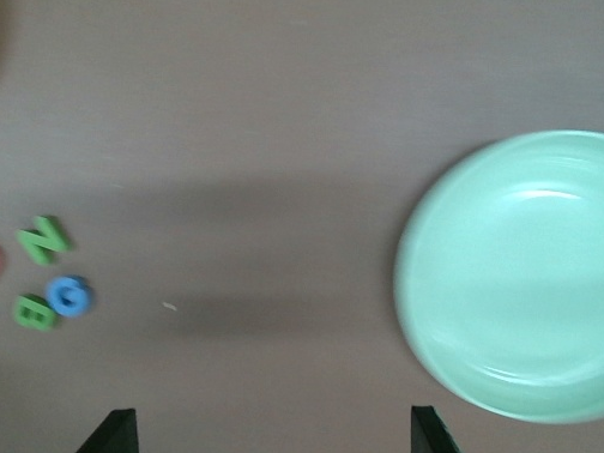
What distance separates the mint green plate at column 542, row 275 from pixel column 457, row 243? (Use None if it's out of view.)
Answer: 6.3 centimeters.
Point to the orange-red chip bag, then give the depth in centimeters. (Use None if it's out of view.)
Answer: None
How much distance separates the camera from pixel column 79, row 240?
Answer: 36.3 centimeters.
